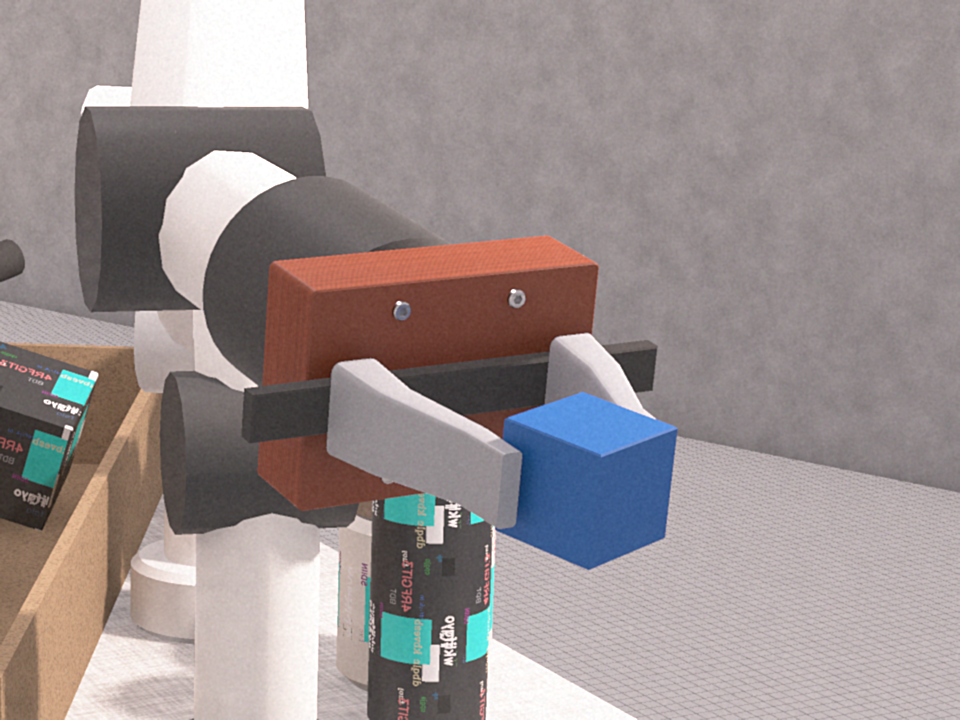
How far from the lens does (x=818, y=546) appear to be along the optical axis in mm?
4055

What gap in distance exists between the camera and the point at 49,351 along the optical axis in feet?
5.173

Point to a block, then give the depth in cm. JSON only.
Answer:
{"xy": [590, 479], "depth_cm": 61.3}

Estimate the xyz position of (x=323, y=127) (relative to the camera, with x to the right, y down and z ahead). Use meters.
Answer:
(-0.303, -0.449, 5.104)

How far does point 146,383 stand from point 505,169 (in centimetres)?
361.5

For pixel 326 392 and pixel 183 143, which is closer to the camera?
pixel 326 392

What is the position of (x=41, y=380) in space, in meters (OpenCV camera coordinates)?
(-0.242, 0.011, 1.456)

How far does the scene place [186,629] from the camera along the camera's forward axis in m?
1.272

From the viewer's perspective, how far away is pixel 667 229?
4.667 m

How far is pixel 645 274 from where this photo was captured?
4.709 meters

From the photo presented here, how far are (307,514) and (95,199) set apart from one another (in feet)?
0.831

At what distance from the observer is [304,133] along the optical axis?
0.801 metres

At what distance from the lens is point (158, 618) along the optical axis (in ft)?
4.188

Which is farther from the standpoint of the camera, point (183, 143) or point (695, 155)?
point (695, 155)

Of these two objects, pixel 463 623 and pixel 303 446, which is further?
pixel 463 623

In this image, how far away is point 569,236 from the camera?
4.796 meters

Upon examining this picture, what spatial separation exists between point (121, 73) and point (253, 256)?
187.57 inches

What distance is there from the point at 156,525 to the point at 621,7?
10.776ft
